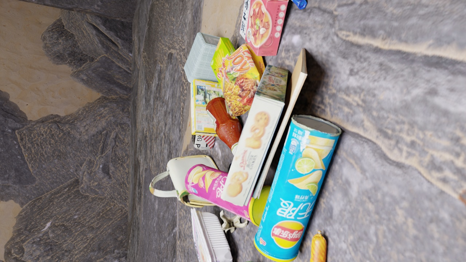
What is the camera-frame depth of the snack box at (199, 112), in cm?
83.7
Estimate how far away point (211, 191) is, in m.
0.61
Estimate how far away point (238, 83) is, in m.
0.65
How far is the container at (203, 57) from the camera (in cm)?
87.6
